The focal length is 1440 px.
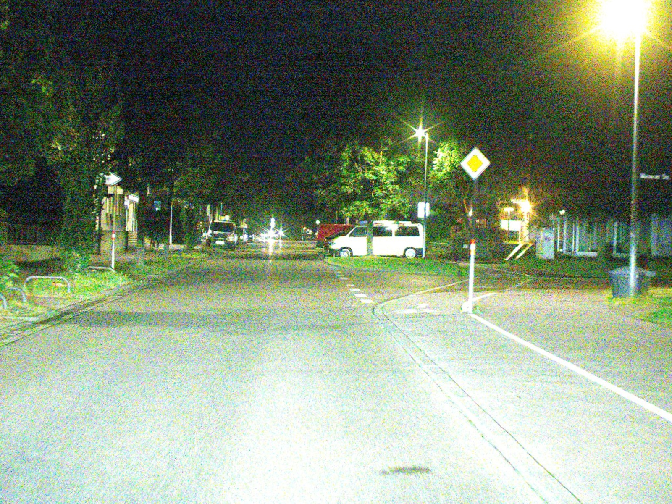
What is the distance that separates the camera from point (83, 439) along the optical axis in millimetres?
10427

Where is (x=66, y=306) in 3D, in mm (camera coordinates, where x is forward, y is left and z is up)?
(26301, 4933, -1000)

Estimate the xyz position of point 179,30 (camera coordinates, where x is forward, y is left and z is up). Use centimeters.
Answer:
(4733, 516, 726)

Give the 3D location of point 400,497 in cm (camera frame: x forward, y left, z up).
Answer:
(837, -37, -141)

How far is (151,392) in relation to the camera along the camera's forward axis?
1350 cm

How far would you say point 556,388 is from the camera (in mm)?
13946

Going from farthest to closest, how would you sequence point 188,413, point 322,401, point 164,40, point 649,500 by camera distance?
point 164,40
point 322,401
point 188,413
point 649,500

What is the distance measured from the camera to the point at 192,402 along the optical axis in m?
12.7

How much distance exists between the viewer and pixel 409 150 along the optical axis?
74.0 m

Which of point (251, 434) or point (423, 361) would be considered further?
point (423, 361)

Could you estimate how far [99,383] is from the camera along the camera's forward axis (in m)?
14.2

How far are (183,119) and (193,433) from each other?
37.7 meters

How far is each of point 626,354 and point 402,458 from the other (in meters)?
8.70

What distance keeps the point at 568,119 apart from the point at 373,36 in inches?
909

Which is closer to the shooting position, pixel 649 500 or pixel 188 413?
pixel 649 500

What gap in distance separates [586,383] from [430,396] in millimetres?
1947

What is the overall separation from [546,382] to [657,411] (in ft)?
7.37

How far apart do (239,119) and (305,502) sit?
2033 inches

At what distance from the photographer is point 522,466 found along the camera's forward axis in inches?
371

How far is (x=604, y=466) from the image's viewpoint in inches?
364

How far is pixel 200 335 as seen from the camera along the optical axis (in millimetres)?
20738

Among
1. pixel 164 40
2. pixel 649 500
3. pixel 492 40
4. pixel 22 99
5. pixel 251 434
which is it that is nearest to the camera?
pixel 649 500

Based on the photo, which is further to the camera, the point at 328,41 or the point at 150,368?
the point at 328,41
